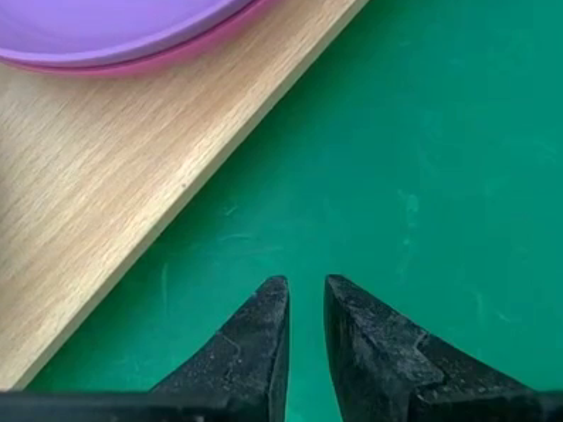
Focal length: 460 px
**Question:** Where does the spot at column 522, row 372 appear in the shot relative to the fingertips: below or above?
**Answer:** below

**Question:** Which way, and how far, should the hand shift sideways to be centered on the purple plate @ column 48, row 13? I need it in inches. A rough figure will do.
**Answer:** left: 4 in

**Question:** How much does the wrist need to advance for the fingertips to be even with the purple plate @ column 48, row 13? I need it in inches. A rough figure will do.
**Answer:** 4 in

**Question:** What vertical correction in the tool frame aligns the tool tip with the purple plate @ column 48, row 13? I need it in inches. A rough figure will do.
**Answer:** up: 3 in

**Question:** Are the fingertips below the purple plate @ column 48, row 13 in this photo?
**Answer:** yes

